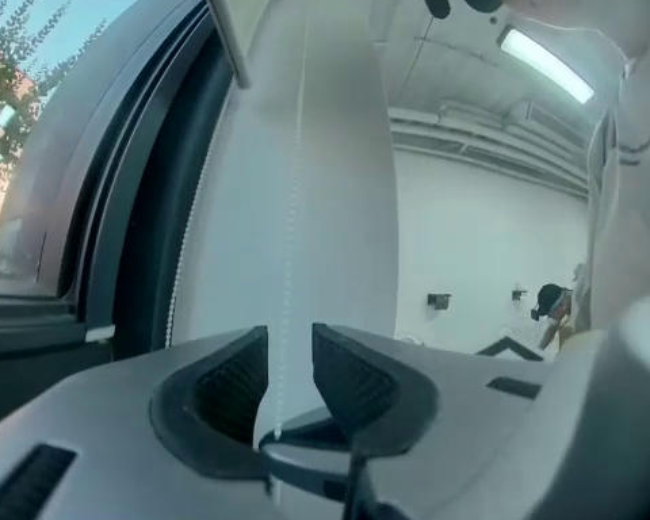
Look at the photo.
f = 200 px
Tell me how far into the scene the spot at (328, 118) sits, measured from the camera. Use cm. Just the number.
21.5

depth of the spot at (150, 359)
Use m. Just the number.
0.060

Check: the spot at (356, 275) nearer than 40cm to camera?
yes

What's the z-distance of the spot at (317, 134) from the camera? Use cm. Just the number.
21.2

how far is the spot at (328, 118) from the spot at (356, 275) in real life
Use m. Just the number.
0.188

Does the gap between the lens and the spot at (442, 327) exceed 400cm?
no

